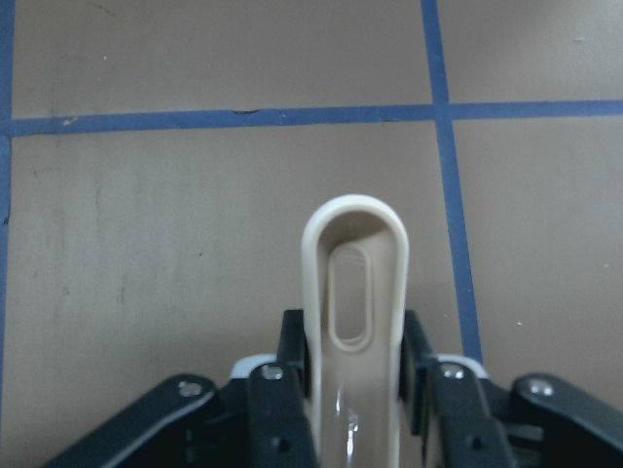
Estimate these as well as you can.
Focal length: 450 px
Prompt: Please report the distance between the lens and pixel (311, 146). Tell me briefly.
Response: Roughly 24 cm.

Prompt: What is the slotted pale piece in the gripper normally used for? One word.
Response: Holding

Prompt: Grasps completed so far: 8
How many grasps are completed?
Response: 8 grasps

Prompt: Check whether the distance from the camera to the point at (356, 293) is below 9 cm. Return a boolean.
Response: false

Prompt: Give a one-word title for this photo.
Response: Grasp

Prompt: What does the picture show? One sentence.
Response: A black gripper holds a pale, rounded piece with an oval slot above a grey surface marked with blue lines.

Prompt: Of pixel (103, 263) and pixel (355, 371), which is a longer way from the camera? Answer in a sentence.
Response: That's pixel (103, 263).

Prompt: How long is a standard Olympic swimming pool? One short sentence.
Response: An Olympic swimming pool is 50 metres long.

